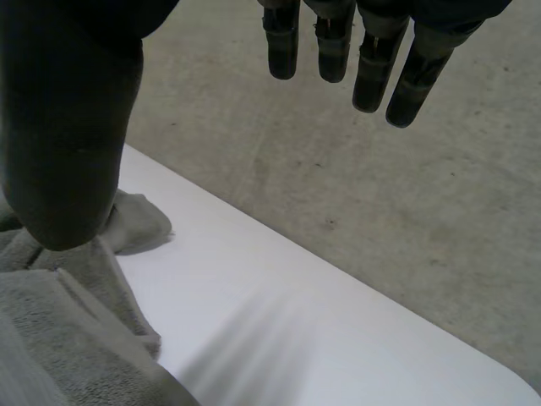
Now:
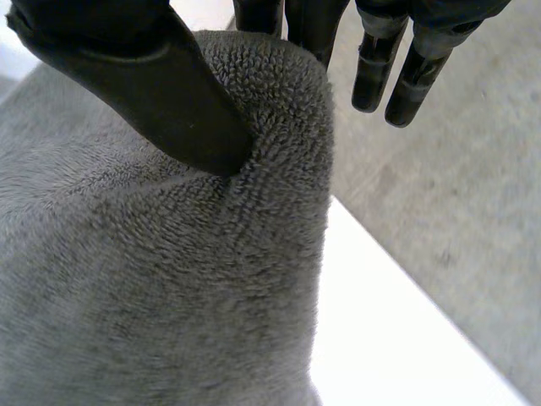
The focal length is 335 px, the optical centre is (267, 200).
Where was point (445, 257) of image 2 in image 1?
[329, 223]
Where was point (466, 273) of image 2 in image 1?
[348, 230]
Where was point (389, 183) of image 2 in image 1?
[264, 173]
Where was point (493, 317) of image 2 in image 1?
[378, 259]
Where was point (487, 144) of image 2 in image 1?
[329, 117]
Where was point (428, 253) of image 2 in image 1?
[315, 223]
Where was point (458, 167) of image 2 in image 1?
[314, 143]
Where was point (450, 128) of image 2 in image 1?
[298, 111]
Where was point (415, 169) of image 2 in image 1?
[281, 154]
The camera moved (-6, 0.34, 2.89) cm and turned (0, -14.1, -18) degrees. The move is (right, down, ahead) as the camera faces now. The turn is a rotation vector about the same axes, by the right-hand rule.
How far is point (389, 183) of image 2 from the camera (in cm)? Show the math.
Match in image 1: (264, 173)
Lens distortion: small
With the camera's turn undone = (264, 173) rotated by (0, 14.1, 18) degrees = (355, 186)
Shift in x = 355 − 389 = -34 px
Pixels from centre = 355 − 267 = 88 px
Depth = (focal length × move right − pixels from centre × move ahead) / shift = (335 × (-6) − 88 × 2.89) / (-34) = (-2010 − 254.32) / (-34) = -2264.32 / (-34) = 66.6 cm
